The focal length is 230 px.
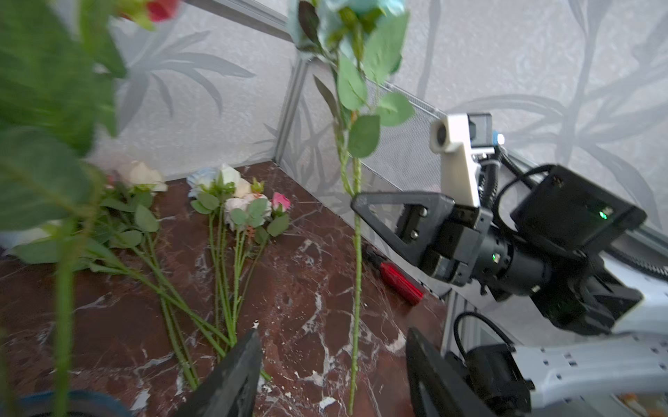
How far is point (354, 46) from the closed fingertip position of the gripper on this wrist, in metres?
0.187

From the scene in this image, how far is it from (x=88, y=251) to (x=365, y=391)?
487 mm

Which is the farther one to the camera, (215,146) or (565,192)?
(215,146)

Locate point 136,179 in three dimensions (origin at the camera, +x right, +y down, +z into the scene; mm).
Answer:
(-400, -53, 475)

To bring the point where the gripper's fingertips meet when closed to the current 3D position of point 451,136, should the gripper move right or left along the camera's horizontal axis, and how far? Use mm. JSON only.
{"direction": "right", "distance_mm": 109}

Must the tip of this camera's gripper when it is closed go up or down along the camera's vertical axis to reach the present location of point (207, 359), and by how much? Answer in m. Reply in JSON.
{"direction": "down", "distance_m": 0.156}

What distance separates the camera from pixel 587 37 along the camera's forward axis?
0.440 metres

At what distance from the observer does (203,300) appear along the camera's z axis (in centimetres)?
39.9

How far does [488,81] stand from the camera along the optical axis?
53.0 centimetres

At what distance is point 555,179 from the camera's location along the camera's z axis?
0.206 m

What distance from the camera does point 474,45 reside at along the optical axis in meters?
0.526

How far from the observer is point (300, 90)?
77.5cm

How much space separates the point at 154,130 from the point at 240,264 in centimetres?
35.0

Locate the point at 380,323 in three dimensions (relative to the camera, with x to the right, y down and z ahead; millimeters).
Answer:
(103, 235, 508)

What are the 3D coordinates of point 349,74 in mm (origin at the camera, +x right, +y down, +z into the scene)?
(13, -98, 184)

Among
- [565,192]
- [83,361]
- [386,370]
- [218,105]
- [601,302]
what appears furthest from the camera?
[218,105]

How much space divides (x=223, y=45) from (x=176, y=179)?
0.320m

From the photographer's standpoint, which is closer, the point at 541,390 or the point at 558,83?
the point at 541,390

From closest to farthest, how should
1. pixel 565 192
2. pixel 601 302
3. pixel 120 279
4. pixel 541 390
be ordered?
1. pixel 565 192
2. pixel 601 302
3. pixel 541 390
4. pixel 120 279

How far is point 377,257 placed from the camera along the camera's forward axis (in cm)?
62.6

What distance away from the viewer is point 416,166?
2.087 ft

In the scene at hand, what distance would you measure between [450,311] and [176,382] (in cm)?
61.2

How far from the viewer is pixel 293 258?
0.547m

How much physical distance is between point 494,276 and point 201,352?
394 millimetres

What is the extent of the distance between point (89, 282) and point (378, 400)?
487 millimetres

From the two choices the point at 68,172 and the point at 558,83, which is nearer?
the point at 68,172

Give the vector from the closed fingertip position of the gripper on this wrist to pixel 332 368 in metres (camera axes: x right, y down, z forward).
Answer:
(-0.001, 0.205, 0.305)
